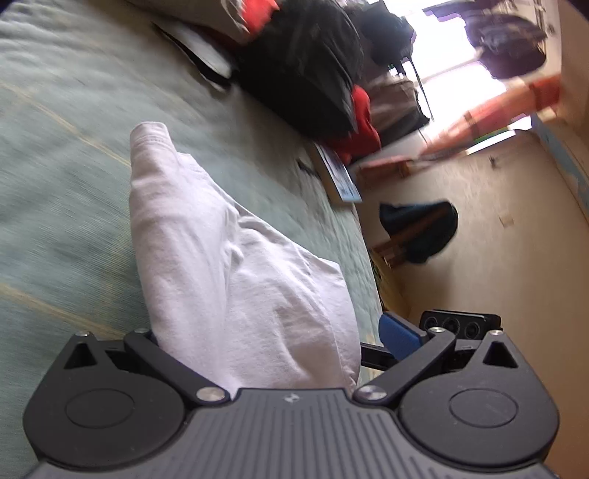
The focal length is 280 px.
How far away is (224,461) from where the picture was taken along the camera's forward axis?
0.040 m

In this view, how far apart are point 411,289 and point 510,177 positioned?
1094 millimetres

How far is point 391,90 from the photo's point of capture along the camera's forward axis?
1.678 m

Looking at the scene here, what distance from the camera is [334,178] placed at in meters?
0.749

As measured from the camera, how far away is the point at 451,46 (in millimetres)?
1858

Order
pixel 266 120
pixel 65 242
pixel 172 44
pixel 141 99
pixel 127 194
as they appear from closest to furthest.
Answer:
pixel 65 242, pixel 127 194, pixel 141 99, pixel 172 44, pixel 266 120

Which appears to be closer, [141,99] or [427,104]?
[141,99]

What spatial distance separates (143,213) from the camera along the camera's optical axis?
0.114 meters

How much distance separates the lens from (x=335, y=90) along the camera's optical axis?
0.547 meters

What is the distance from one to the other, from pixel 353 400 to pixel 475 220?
191.1cm

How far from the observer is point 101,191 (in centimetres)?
18.5

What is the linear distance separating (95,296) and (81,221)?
5.8cm

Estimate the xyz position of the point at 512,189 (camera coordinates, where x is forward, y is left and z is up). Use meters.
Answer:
(1.394, -1.514, 0.406)

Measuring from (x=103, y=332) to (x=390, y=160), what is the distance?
2.277 meters

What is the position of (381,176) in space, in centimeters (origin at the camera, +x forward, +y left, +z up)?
(211.1, -73.7, 59.5)

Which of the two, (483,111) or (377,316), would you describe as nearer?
(377,316)

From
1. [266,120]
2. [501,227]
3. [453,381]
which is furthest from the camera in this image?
[501,227]

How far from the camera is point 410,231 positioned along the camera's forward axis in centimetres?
131.6

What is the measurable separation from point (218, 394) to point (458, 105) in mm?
2870

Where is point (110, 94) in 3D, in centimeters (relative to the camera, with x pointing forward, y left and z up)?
(21.8, 19.8, 17.0)

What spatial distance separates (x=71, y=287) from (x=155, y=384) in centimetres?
13.8

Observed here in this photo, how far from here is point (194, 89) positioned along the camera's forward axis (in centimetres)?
36.3
